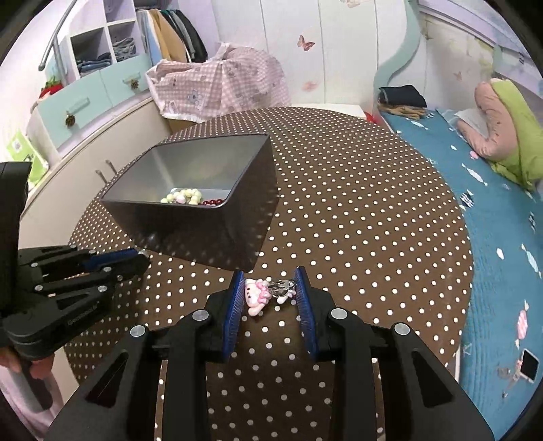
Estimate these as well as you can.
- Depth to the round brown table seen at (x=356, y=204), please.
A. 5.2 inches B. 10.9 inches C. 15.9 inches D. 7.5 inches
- D
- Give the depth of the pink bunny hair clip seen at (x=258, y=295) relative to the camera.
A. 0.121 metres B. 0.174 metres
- A
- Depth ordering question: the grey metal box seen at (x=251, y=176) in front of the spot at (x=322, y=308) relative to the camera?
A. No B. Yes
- A
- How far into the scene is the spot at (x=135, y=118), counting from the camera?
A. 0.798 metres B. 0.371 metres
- A
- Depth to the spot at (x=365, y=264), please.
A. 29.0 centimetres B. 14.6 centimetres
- B
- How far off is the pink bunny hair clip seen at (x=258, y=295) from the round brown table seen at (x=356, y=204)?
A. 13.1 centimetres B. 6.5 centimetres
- A
